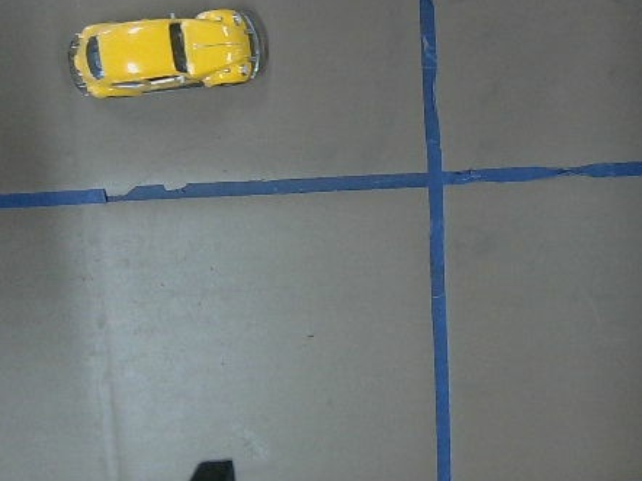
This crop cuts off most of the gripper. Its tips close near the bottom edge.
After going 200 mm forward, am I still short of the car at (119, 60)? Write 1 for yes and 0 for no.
1
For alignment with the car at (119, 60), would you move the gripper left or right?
left
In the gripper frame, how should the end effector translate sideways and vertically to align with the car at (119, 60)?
left by 189 mm and up by 139 mm
